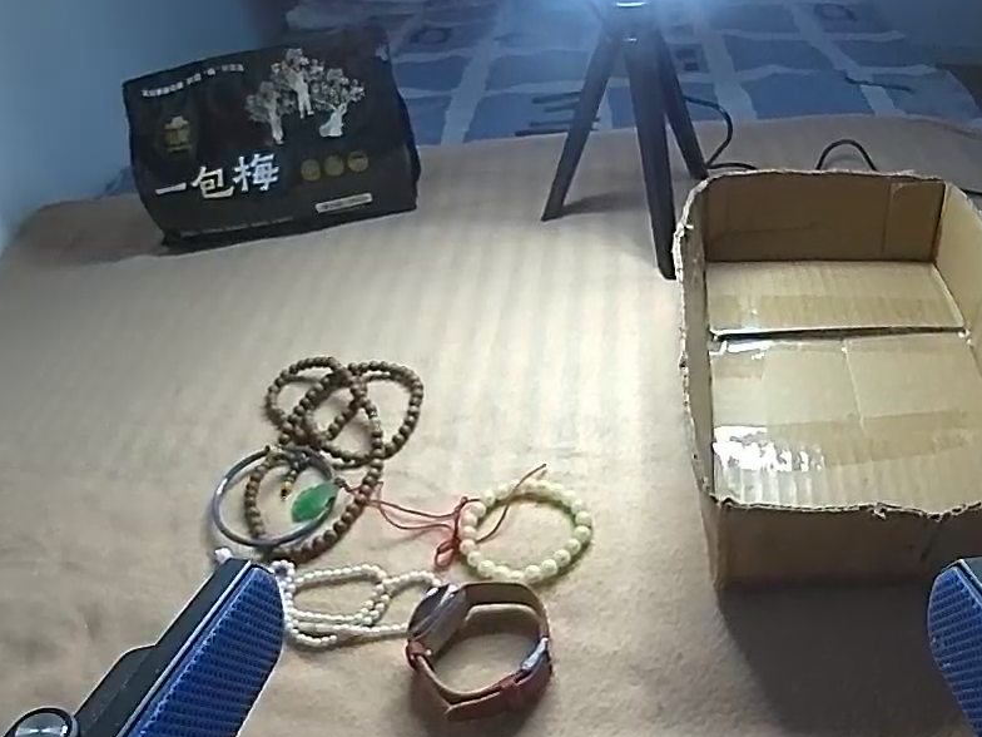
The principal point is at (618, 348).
how far is the bead jewelry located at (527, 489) from the camera along each axis (x right, y down, z forward)? give three numbers in centimeters. -> (-3.7, 7.1, 36.2)
where is the red-strap wristwatch relative to the camera? answer as x, y, z in centimeters, using x right, y down, z forward. -> (-6.6, 11.1, 29.6)
